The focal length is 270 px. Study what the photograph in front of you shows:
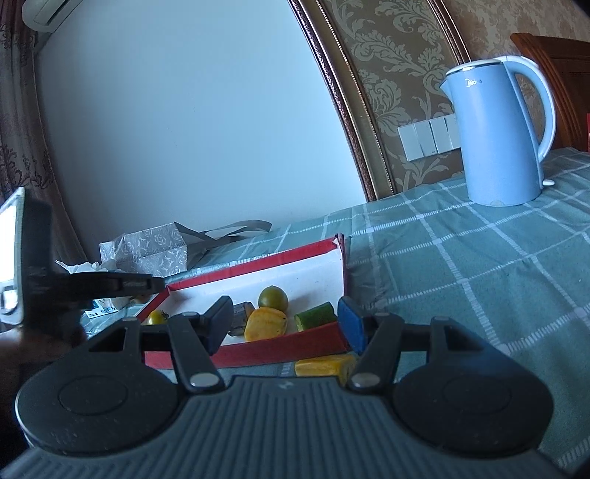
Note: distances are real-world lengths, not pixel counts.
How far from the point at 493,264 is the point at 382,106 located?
19.92 inches

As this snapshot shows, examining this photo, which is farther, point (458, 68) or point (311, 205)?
point (311, 205)

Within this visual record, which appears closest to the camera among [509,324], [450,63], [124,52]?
[509,324]

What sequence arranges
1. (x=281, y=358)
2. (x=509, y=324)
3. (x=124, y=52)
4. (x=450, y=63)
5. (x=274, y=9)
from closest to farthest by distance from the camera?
(x=509, y=324) < (x=281, y=358) < (x=450, y=63) < (x=274, y=9) < (x=124, y=52)

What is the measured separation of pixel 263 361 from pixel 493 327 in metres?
0.20

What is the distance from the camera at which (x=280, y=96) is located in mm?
702

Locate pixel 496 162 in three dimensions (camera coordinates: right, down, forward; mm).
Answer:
(328, -112, 322)

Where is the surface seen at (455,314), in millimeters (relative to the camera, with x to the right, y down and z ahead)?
(151, 71, 203)

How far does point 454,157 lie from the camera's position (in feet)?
1.95

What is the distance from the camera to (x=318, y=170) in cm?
75.0

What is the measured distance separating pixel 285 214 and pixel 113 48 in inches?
37.75

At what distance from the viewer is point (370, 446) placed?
1.44 inches

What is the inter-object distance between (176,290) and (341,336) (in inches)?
13.64

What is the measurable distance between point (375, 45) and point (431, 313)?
645mm

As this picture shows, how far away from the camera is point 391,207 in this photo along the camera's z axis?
21.01 inches

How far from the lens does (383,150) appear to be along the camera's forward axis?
632 millimetres

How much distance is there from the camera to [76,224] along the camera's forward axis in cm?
105.2

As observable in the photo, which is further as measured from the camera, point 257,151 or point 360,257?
point 257,151

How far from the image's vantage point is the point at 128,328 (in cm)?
7.6

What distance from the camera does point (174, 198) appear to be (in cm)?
89.1

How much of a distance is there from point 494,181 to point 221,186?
0.73 metres

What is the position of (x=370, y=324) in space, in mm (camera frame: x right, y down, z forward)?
(31, 33, 93)

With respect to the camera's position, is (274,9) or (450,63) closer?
(450,63)
